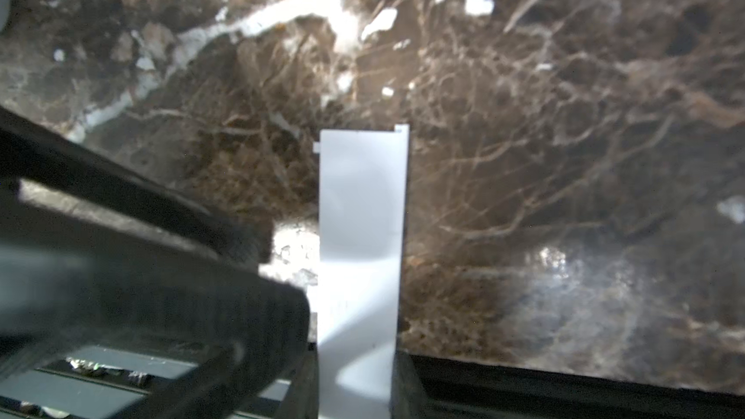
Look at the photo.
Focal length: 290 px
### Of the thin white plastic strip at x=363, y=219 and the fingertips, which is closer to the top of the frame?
the thin white plastic strip at x=363, y=219

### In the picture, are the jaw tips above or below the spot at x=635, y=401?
above

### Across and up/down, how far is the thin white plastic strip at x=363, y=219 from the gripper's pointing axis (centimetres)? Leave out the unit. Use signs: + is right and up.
0.2, 4.3

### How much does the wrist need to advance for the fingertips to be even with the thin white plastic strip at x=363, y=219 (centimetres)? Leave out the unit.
1.0

